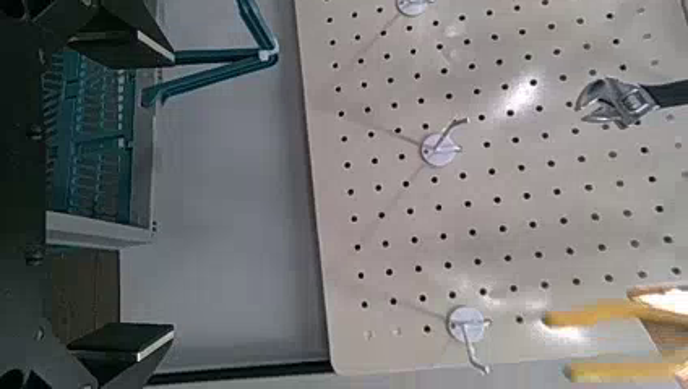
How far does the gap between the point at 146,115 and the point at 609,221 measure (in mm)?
431

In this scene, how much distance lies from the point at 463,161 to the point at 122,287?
0.421 metres

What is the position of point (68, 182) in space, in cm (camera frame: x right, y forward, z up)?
(-23.1, 29.1, 1.2)

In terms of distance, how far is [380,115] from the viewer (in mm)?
377

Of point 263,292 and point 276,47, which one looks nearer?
point 276,47

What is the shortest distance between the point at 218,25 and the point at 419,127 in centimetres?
30.0

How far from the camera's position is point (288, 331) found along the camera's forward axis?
1.266ft

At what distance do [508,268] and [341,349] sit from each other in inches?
7.17

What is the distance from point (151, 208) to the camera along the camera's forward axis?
0.274 metres

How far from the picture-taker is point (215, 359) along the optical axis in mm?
392

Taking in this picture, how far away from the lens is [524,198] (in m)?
0.347

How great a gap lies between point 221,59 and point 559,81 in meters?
0.330

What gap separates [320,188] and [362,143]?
0.066 meters

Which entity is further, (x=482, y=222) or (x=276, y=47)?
(x=482, y=222)

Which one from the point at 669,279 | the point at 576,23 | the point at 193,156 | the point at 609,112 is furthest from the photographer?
the point at 193,156

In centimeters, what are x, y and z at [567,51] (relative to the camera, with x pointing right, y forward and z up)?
(22.9, 36.0, 15.2)

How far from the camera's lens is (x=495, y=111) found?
36.2 cm

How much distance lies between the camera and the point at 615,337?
31.9 cm

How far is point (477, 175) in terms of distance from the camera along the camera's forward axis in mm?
355

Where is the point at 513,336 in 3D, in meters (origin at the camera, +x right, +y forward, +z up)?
(0.159, 0.330, -0.133)

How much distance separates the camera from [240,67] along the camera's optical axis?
29.5cm

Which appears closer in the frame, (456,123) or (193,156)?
(456,123)

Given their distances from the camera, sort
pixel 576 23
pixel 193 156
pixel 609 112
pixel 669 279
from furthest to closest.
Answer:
1. pixel 193 156
2. pixel 576 23
3. pixel 669 279
4. pixel 609 112
